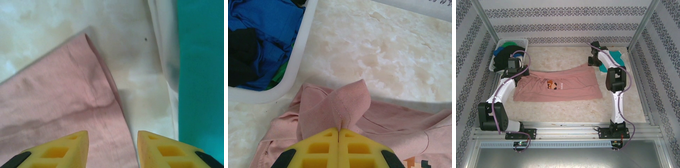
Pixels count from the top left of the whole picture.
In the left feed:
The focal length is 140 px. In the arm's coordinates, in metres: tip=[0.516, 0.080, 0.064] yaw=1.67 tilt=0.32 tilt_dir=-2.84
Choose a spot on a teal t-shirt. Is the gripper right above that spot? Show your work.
Teal t-shirt: at (201, 69)
Spot straight below the gripper: (115, 112)
Gap right in the picture ≈ 0.052 m
Gap up in the picture ≈ 0.046 m
Picture right, in the arm's axes = (cos(yaw), sin(yaw)) = (cos(1.67), sin(1.67)) = (-0.099, 0.995)
Picture up, in the arm's axes = (-sin(yaw), cos(yaw)) = (-0.995, -0.099)
Move = gap right × picture right + gap up × picture up = 0.052 × (-0.099, 0.995) + 0.046 × (-0.995, -0.099) = (-0.051, 0.047) m
New position = tip + move = (0.516, 0.080) + (-0.051, 0.047) = (0.465, 0.127) m
Length of the move = √((-0.051)² + 0.047²) = 0.069 m
Lined up (within 0.02 m)? 0.069 ≥ 0.02, so no
